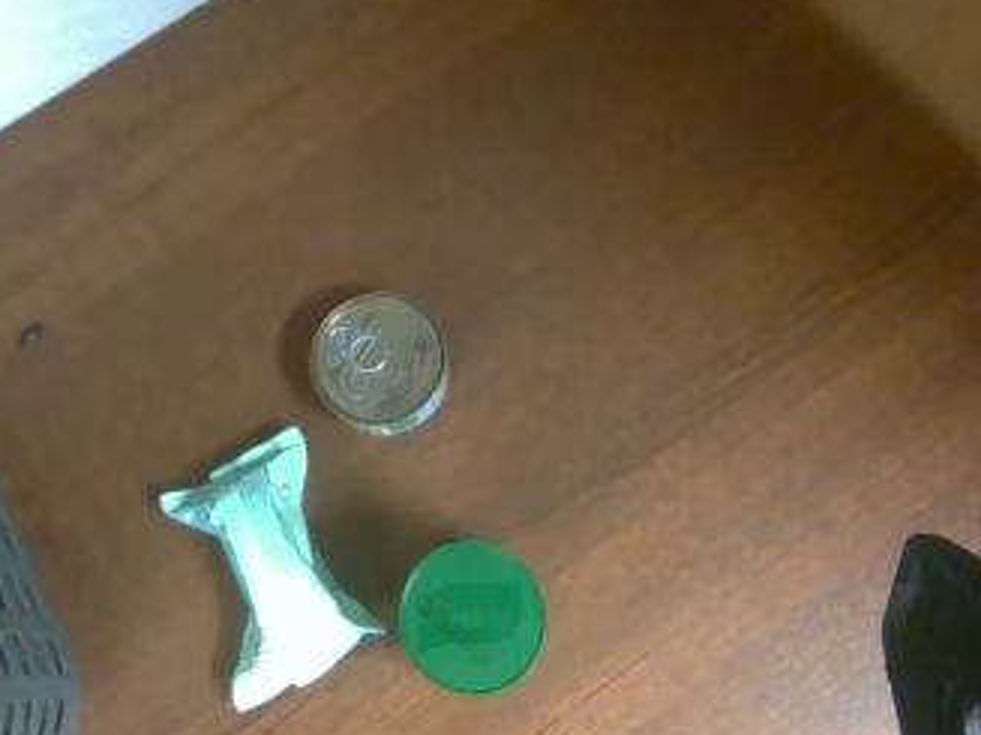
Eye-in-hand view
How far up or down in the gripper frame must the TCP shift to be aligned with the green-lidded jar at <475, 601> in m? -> 0.262 down
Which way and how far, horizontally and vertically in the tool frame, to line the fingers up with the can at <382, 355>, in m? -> 0.010 to the left; 0.217 down
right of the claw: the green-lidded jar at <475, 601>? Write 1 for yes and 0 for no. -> 1
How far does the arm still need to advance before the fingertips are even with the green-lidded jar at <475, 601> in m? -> 0.255
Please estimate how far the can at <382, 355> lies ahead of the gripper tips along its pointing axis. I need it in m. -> 0.389
